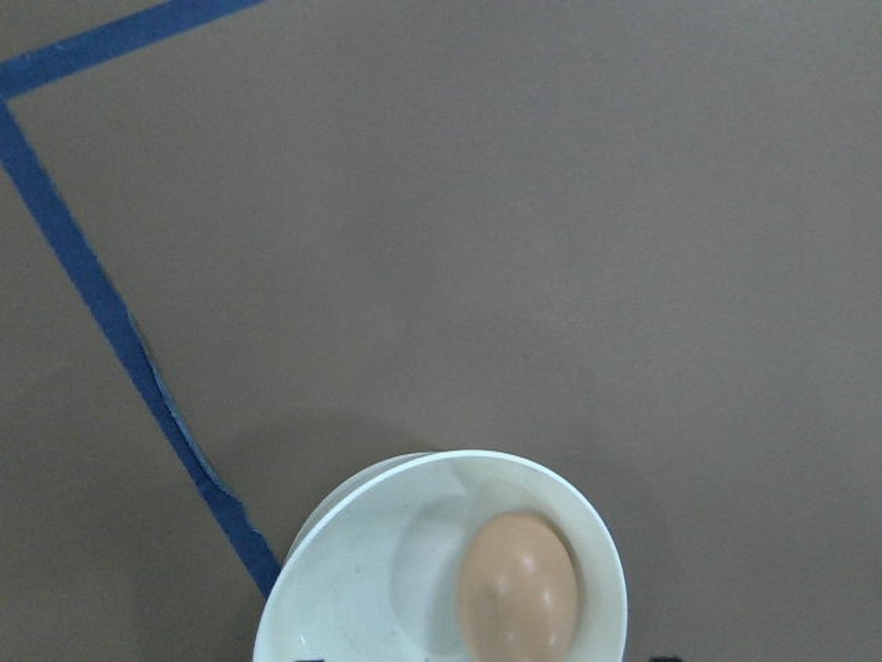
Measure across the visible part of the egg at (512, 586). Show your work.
Real size: about 4.4 cm
Edge pixels: (458, 586), (576, 586)
Size in the image = 576 - 458 = 118 px
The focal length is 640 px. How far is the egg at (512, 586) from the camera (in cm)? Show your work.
Distance from the camera = focal length * real size / size in the image = 640 * 4.4 / 118 = 23.9 cm
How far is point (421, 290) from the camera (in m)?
0.235
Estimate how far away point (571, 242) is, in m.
0.254
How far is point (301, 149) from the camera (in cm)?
21.8
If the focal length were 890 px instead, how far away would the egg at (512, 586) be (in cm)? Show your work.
Distance from the camera = focal length * real size / size in the image = 890 * 4.4 / 118 = 33.2 cm
